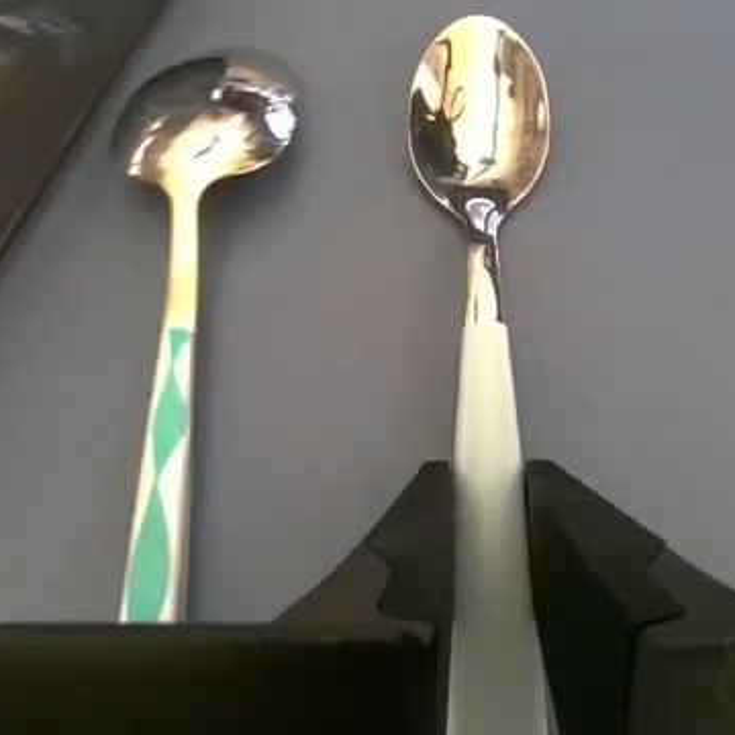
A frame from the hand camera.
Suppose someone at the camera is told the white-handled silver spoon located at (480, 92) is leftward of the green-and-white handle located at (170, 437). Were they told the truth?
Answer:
no
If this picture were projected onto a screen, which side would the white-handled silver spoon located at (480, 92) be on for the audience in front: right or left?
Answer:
right
